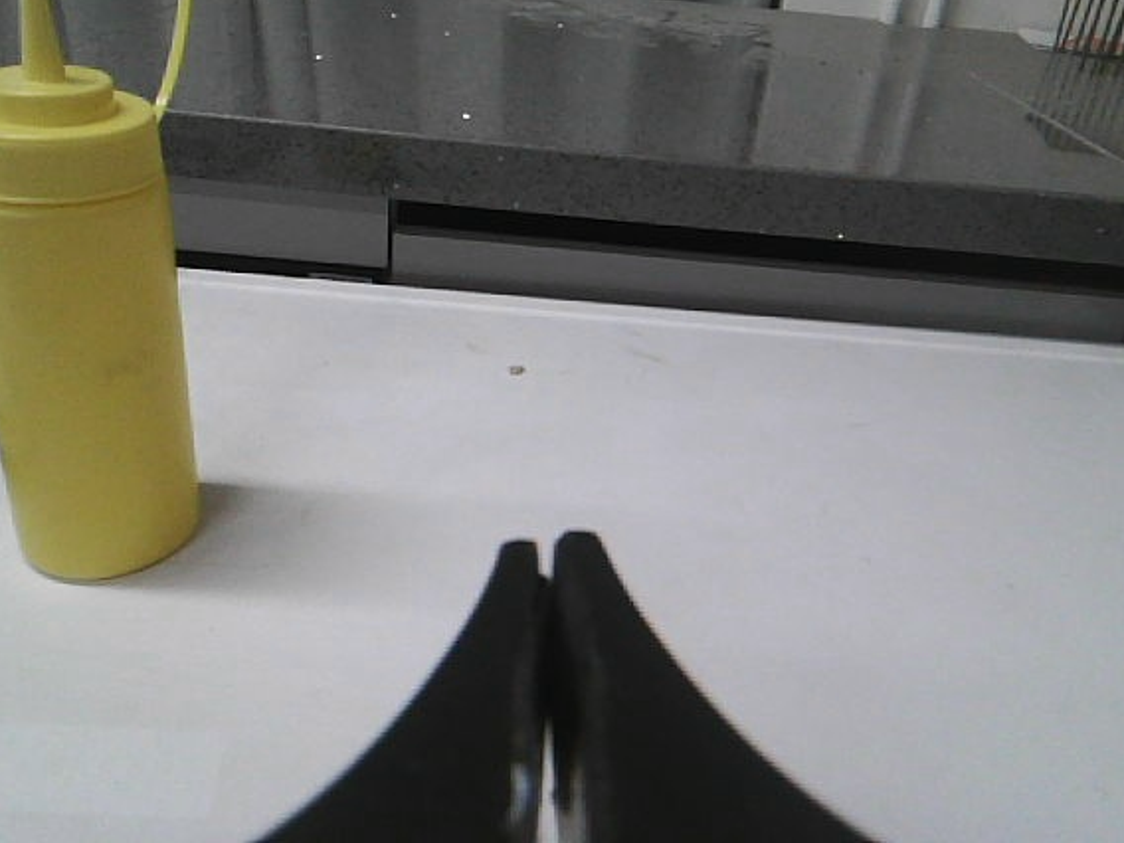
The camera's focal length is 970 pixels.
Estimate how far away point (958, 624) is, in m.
0.370
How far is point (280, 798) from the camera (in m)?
0.281
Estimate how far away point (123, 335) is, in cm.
31.3
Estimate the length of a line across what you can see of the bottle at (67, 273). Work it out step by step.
Real size ~ 17.7 cm
Edge pixels: (62, 55), (74, 579)
Size in pixels = sqrt((74 - 62)**2 + (579 - 55)**2) = 524 px
